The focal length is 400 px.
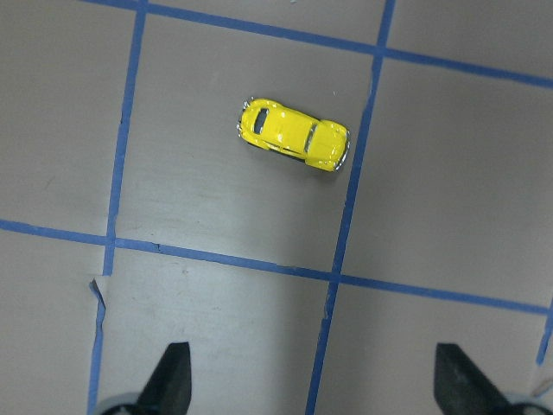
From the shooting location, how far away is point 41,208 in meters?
0.487

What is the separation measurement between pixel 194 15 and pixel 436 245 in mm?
390

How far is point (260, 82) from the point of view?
1.522 ft

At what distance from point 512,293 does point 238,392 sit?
366mm

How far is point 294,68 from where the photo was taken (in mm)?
461

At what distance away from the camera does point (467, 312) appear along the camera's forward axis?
1.627ft

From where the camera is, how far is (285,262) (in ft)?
1.613

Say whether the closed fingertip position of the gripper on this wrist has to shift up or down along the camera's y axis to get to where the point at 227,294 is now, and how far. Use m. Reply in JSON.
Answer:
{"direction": "down", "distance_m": 0.049}

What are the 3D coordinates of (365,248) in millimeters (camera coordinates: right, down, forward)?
(106, 48, 488)

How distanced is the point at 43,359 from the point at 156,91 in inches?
14.59

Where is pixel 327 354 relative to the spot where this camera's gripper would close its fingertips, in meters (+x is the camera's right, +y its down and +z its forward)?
(0.049, 0.126, 0.347)

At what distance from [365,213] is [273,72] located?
197 millimetres

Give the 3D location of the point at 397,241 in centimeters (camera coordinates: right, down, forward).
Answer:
(14.3, 3.9, 48.6)

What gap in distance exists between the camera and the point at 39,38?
45.9 cm

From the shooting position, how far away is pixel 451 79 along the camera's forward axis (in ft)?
1.504

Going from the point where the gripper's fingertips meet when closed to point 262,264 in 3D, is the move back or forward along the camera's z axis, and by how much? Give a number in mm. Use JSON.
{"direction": "forward", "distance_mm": 332}

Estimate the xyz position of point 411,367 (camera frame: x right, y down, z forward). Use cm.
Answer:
(16.8, 20.0, 50.7)

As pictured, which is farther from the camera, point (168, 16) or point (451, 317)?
point (451, 317)

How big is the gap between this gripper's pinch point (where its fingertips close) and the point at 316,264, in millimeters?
333

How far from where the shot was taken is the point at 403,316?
19.62 inches

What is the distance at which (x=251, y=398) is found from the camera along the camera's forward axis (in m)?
0.517

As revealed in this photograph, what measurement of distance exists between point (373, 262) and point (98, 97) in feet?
1.249

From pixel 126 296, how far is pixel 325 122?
32.2 cm

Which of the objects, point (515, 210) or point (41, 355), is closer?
point (515, 210)
